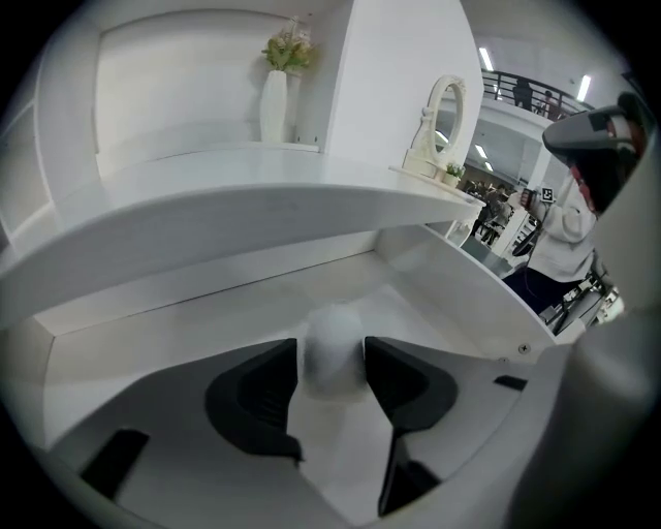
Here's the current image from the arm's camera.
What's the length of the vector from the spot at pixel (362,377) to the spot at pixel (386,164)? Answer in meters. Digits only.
1.008

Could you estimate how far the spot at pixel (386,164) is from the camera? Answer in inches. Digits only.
31.0

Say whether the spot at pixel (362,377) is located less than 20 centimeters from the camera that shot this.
yes

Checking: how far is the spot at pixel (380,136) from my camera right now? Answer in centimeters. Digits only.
64.6

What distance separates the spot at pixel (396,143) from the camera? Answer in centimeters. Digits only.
71.6

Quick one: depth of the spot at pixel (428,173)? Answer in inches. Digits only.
31.1

